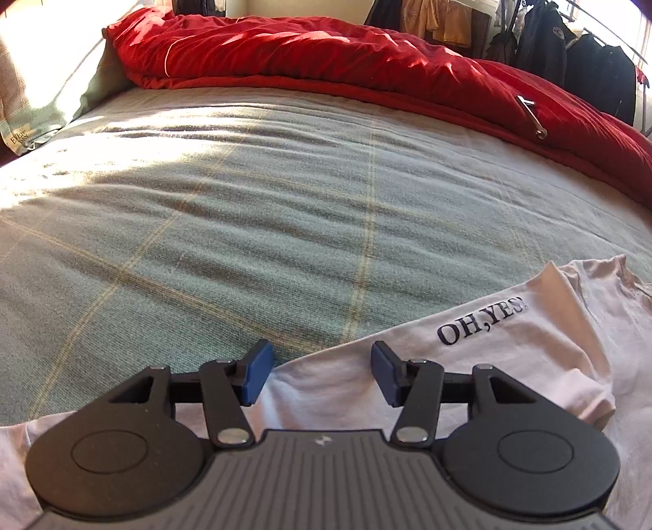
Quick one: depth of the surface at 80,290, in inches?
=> Roughly 6.5 inches
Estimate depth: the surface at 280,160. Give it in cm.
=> Roughly 30.3 centimeters
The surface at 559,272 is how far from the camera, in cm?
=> Roughly 20.5 centimeters
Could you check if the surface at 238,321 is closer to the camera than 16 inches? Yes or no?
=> Yes
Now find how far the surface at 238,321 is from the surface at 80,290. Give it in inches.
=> Roughly 4.9 inches
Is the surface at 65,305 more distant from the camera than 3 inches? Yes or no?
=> Yes
